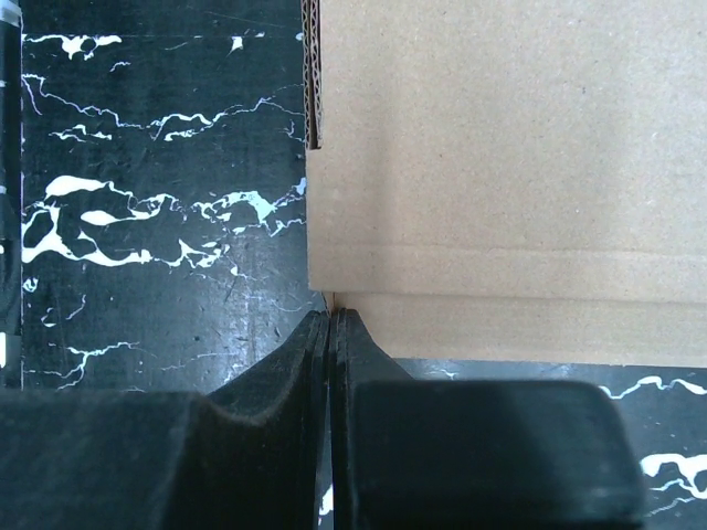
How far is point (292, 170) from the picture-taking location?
0.635 feet

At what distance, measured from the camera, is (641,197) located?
0.486ft

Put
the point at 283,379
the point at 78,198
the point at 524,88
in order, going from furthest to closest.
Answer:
the point at 78,198 > the point at 524,88 > the point at 283,379

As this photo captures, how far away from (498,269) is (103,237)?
168 millimetres

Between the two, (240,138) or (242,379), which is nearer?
(242,379)

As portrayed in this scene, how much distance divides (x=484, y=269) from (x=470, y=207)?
22 millimetres

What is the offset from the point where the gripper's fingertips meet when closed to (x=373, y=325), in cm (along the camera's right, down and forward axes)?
(1.5, 0.4, 0.9)

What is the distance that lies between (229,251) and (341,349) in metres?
0.105

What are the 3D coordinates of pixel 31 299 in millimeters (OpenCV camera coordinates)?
(-145, 14, 192)

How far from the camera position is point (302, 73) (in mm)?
193

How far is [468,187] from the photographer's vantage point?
5.56 inches

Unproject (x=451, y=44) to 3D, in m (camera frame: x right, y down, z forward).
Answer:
(0.031, -0.071, 0.137)

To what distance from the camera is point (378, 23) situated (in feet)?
0.444

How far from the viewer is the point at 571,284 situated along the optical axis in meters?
0.153

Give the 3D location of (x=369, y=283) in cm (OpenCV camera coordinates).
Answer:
(0.5, 0.5, 14.3)

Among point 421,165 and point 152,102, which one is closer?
point 421,165

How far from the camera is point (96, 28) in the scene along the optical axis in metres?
0.193

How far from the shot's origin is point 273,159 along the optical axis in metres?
0.193

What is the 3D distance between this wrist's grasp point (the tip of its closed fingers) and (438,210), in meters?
0.051

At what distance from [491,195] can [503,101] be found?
0.030m

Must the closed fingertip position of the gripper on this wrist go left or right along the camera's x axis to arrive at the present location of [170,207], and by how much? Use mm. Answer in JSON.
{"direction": "left", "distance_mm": 74}

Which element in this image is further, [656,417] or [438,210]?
[656,417]

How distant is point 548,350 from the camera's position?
6.63 inches

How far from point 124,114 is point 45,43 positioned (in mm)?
48

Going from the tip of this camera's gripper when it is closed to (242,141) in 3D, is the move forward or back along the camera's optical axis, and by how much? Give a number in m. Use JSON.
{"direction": "forward", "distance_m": 0.044}

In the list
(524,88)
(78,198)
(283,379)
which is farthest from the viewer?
(78,198)

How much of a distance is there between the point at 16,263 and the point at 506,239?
21.1 centimetres
